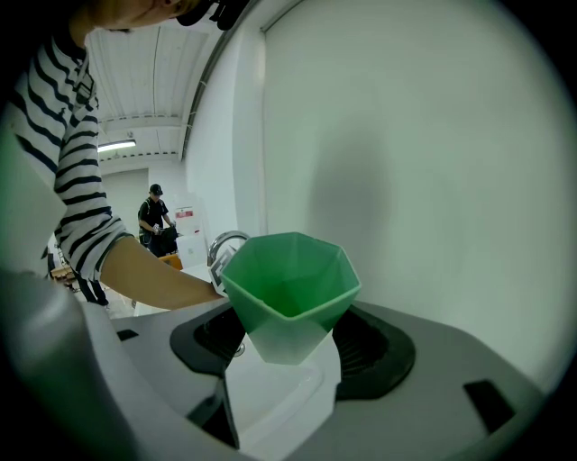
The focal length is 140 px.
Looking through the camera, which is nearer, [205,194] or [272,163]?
[272,163]

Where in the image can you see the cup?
(289, 289)

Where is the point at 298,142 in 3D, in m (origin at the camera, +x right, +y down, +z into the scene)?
(0.038, -0.335, 0.472)

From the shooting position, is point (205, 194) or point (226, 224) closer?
point (226, 224)

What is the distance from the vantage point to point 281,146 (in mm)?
539

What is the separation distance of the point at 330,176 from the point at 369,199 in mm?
143

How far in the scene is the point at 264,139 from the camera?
0.617m

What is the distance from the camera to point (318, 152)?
16.59 inches

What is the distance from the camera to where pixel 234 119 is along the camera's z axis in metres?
0.520

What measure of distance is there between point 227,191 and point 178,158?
4.257 metres

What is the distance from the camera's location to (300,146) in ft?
1.537

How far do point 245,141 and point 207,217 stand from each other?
0.829m

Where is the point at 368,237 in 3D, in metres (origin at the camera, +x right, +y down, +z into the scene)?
(0.227, 0.023, 0.358)

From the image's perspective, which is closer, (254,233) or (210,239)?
(254,233)

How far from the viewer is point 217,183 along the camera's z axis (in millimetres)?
760

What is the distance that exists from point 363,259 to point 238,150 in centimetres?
67.9

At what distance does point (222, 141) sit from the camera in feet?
2.090

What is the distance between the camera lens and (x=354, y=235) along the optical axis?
0.388 metres
